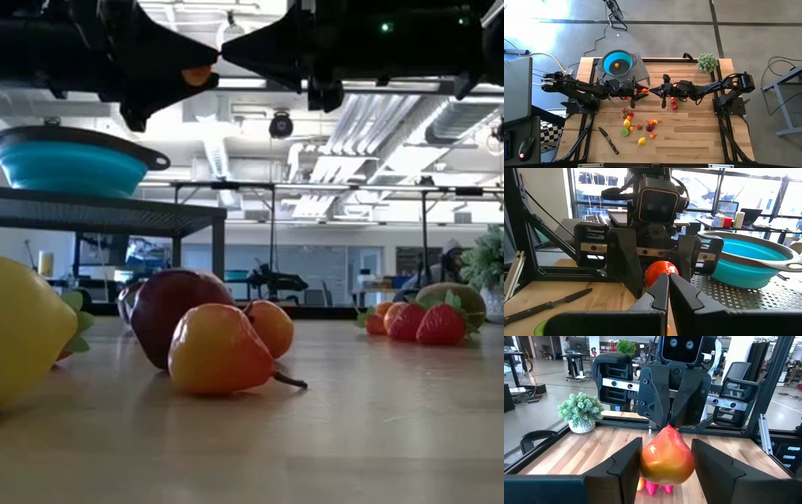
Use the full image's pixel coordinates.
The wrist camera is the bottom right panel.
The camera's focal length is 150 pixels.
Give me the side offset to the orange-red pear-shaped fruit at <667, 458>, measured from the fingertips. (Unit: inches) Use signs: + is right. -> -0.1
